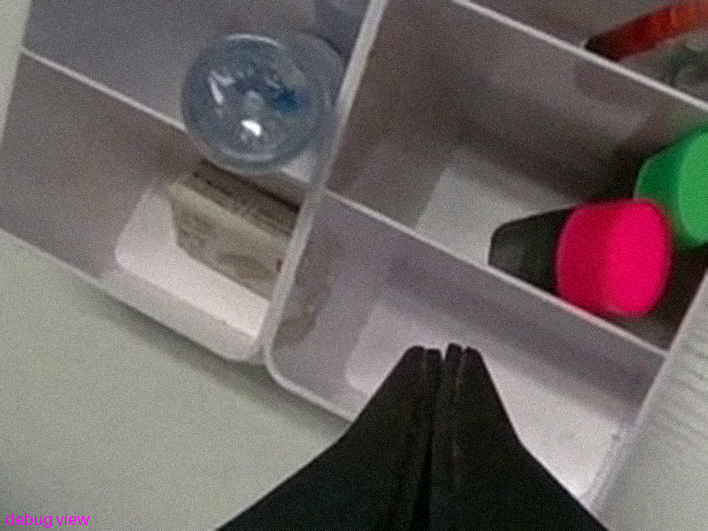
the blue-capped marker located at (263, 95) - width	34 millimeters
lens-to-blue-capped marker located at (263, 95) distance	231 millimeters
